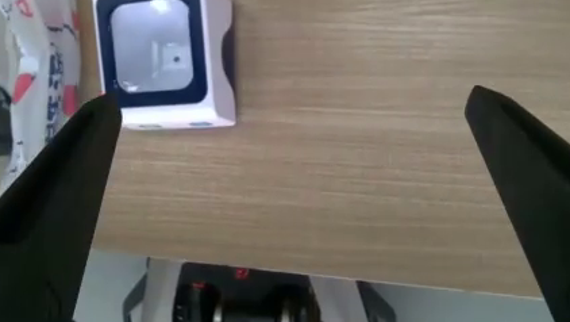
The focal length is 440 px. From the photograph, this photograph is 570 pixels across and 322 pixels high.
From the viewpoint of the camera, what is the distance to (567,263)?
8.6 cm

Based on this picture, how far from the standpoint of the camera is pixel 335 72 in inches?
14.03

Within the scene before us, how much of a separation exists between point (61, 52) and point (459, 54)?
0.325 metres

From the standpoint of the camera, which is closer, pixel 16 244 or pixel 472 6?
pixel 16 244

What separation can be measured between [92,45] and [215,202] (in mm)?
189

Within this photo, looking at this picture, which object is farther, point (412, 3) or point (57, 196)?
point (412, 3)

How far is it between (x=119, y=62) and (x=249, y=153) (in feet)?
0.417

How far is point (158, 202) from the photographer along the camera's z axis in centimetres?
39.0

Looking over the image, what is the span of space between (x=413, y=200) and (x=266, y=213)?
4.61 inches

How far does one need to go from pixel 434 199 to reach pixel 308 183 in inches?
3.80

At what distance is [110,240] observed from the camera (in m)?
0.401

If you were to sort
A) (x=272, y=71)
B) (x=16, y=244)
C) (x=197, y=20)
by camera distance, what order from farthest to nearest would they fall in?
(x=272, y=71) > (x=197, y=20) > (x=16, y=244)

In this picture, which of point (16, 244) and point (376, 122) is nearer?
point (16, 244)

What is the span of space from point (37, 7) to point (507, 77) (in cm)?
36.7

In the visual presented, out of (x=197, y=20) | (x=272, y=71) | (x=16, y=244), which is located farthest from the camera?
(x=272, y=71)

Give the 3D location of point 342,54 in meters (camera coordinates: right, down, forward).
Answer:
(0.046, -0.086, 0.355)

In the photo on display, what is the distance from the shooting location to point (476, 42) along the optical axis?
335mm

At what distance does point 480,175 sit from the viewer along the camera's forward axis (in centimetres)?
33.9

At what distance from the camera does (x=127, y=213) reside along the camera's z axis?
0.397 meters

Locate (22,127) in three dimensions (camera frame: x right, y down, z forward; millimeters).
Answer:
(-207, -26, 332)

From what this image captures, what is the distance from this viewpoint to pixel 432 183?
1.135 feet

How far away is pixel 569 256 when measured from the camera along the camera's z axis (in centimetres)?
8.6

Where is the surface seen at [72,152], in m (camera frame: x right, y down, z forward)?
(-0.046, -0.002, 0.093)
